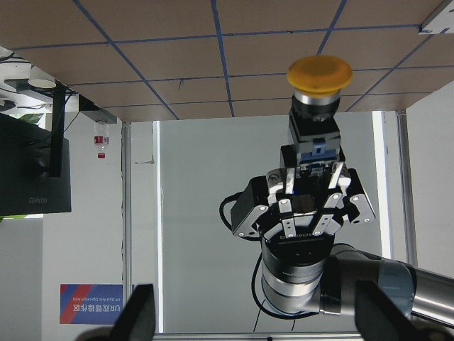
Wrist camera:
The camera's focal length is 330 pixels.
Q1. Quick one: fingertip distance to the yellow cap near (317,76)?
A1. About 136 mm.

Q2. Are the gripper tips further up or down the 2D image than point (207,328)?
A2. Up.

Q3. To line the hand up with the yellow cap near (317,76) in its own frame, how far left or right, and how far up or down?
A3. 45 mm right, then 114 mm up.

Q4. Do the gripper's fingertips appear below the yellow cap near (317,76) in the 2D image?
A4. Yes.

